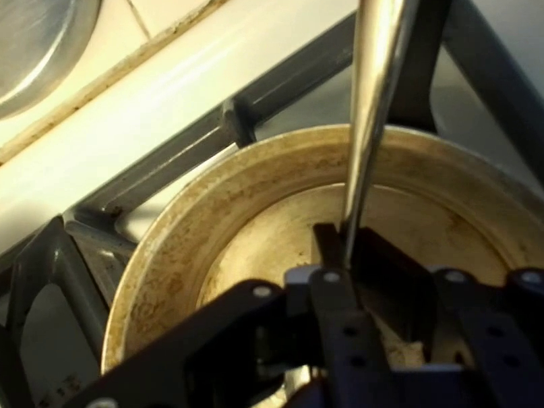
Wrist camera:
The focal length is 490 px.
depth reading for the pot seen at (171, 253)	6.9 inches.
the point at (135, 73) z distance from camera	10.6 inches.
camera-to-point at (454, 133) distance	9.1 inches.
the point at (202, 129) camera distance	10.1 inches.
dist the point at (246, 99) to the pot seen at (171, 253)	4.2 inches.
